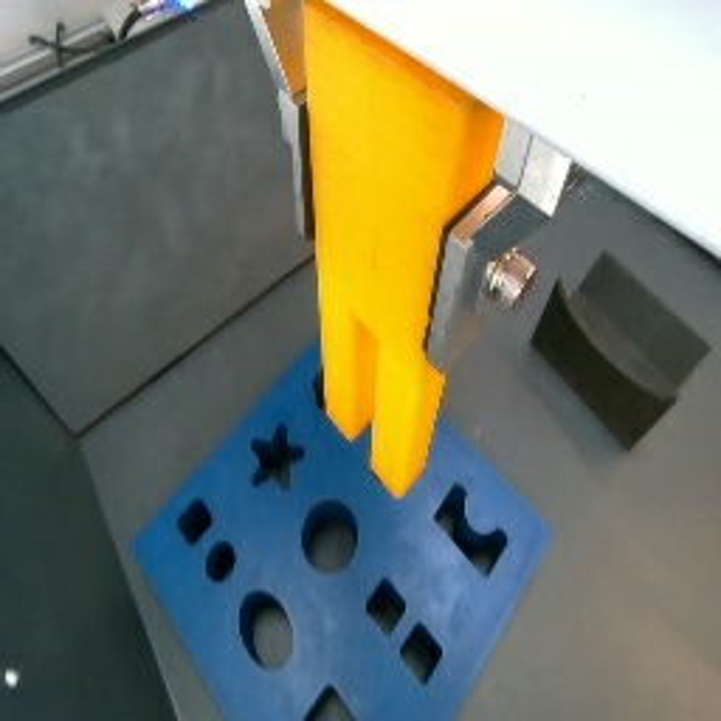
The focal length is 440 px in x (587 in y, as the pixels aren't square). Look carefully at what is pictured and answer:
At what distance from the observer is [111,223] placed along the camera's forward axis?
41.2 cm

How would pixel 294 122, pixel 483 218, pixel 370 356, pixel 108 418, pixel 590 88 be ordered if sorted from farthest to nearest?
pixel 108 418 → pixel 370 356 → pixel 294 122 → pixel 483 218 → pixel 590 88

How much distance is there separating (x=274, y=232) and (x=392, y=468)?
12.74 inches

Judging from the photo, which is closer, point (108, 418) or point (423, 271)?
point (423, 271)

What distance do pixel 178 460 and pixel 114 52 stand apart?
30.7cm

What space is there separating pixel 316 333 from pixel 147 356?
17.1 centimetres

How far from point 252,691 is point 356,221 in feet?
0.846

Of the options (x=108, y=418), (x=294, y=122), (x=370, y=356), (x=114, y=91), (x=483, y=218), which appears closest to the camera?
(x=483, y=218)

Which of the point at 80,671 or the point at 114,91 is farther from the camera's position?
the point at 114,91

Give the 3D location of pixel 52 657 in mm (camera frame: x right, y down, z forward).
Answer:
(-186, 137, 271)

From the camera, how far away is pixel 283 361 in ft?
1.492

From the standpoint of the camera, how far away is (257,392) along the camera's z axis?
44.1 centimetres

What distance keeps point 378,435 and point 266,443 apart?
0.615 feet

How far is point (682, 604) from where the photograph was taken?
35.5 cm

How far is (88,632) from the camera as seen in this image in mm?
306

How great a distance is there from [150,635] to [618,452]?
16.83 inches

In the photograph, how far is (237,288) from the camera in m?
0.471

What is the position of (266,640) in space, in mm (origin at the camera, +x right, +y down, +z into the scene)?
(-68, 166, 350)

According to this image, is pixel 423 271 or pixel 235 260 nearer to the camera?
pixel 423 271

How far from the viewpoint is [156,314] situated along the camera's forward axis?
0.438 metres

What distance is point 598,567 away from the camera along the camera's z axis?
1.206 feet

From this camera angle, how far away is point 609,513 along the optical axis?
1.266ft

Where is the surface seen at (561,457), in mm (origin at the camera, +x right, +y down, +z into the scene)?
(195, 66, 408)
